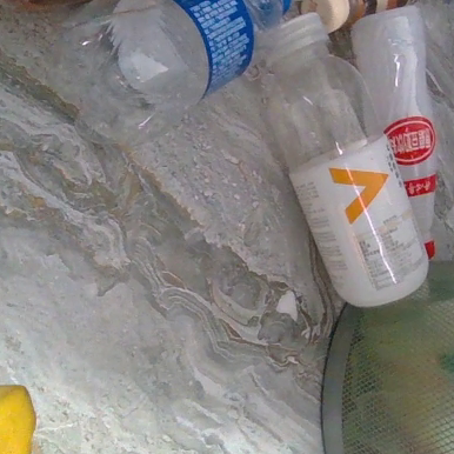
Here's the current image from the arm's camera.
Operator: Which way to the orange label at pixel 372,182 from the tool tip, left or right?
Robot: Right
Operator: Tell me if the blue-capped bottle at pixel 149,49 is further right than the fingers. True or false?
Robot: False
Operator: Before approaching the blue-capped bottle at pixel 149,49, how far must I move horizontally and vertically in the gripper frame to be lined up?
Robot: Left by 0.04 m, then up by 0.06 m
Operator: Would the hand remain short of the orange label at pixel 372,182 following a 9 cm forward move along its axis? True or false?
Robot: True
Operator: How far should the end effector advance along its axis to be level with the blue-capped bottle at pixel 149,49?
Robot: About 0.13 m
